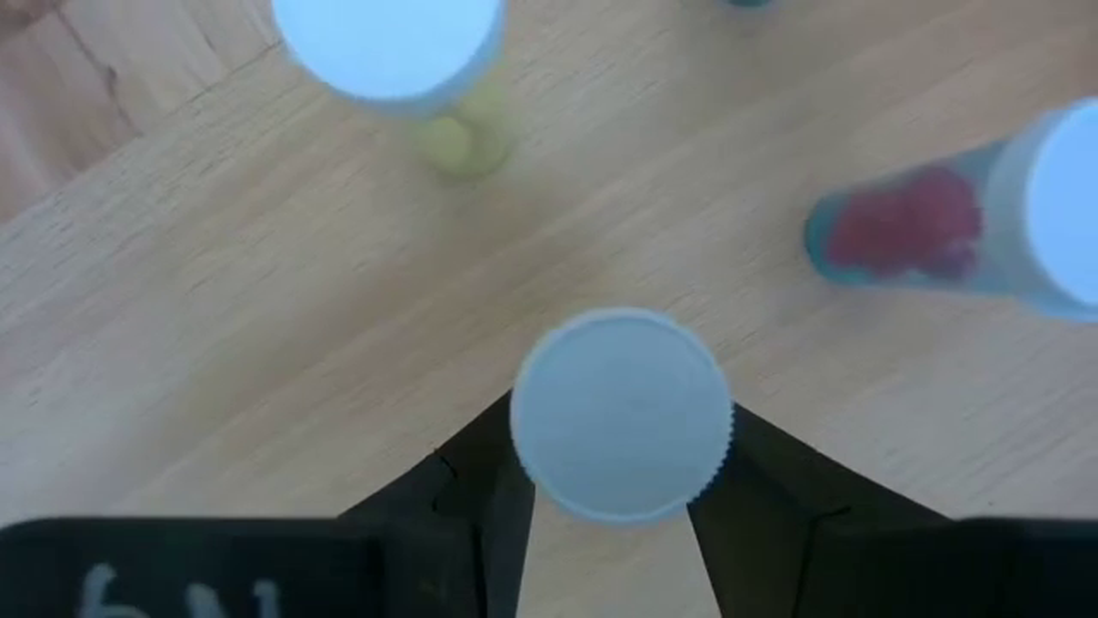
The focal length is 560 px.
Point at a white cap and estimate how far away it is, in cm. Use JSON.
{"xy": [402, 52], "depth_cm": 6.3}
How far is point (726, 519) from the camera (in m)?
0.079
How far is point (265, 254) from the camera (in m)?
0.124
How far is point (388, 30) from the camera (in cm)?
6.3
